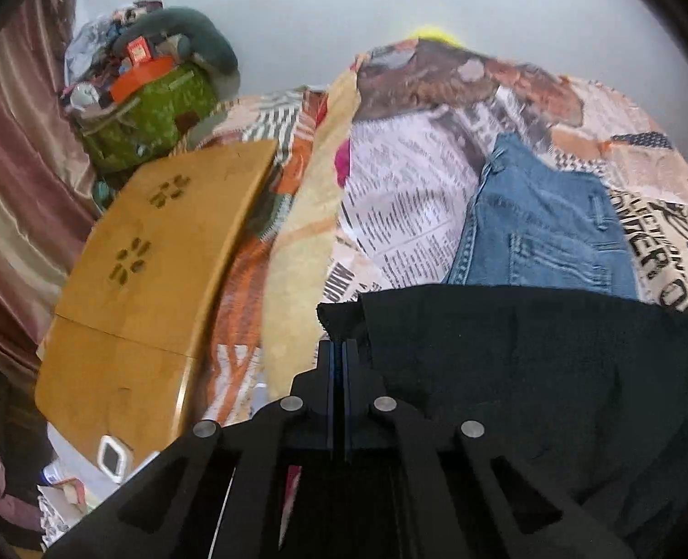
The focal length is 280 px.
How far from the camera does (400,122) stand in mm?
299

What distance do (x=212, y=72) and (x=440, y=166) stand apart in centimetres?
127.6

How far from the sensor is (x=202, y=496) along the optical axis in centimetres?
4.2

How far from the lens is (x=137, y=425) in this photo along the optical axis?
18.6 cm

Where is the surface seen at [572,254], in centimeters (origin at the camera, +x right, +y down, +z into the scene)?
(21.9, -2.4, 20.1)

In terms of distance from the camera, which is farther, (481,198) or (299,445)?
(481,198)

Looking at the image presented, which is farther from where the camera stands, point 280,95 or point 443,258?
point 280,95

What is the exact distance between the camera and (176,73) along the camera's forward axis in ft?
2.472

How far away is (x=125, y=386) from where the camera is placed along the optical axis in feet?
0.678

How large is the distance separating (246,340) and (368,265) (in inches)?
5.63

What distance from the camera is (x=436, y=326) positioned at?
14.3 cm

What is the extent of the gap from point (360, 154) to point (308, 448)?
0.291m

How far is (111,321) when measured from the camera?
249 mm

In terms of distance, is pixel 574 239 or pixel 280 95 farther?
pixel 280 95

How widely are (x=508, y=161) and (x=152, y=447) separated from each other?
0.450m

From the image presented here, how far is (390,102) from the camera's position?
1.058 feet

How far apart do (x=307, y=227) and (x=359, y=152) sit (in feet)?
0.351

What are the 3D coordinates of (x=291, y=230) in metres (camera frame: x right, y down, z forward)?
(-0.055, -0.051, 0.284)

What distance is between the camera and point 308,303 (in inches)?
8.08

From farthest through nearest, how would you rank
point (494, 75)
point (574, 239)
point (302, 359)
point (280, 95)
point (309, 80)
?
point (309, 80), point (280, 95), point (494, 75), point (574, 239), point (302, 359)

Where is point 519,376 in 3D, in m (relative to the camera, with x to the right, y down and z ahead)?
(0.096, 0.053, 0.125)

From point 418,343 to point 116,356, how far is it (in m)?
0.305

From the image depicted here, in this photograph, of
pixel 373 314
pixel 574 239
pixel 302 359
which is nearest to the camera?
pixel 373 314
